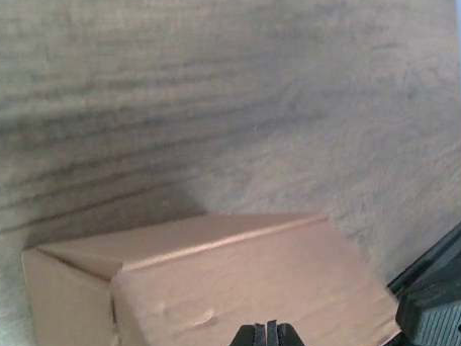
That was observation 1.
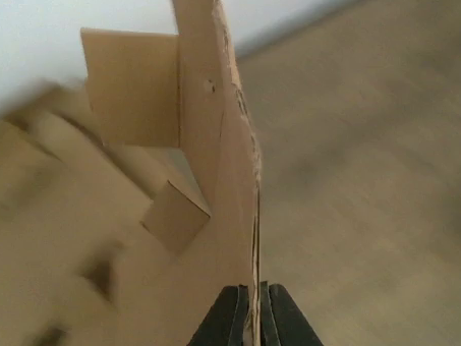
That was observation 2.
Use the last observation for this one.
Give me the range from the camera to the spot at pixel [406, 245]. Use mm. Estimated at 449 mm.
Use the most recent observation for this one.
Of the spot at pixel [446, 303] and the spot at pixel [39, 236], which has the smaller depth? The spot at pixel [446, 303].
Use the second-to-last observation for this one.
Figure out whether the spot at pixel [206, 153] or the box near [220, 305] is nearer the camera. The box near [220, 305], by the look of it.
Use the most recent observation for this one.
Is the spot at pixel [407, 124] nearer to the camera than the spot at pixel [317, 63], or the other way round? The closer one is the spot at pixel [407, 124].
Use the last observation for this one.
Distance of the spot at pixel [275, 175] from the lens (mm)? Somewhere near 523 mm.
